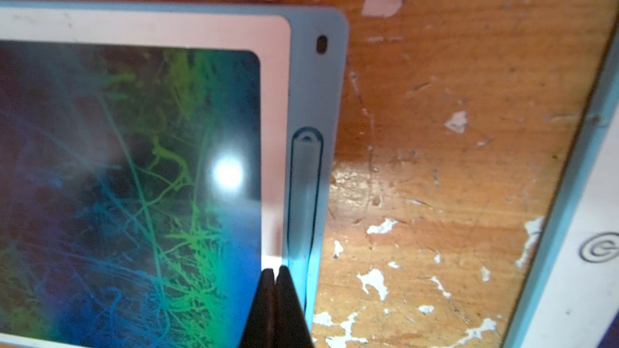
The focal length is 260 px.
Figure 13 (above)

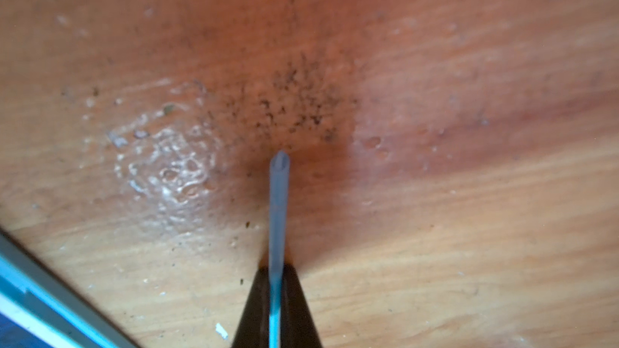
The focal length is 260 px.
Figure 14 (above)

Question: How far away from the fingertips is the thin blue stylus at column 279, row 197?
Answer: 40 millimeters from the fingertips.

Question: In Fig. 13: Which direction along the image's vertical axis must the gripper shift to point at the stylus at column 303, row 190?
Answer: Up in the wrist-cam view.

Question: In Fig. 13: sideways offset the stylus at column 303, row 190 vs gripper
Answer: Best guess: 9 millimeters to the right.

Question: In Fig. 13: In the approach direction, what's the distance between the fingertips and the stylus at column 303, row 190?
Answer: Estimated 11 millimeters.

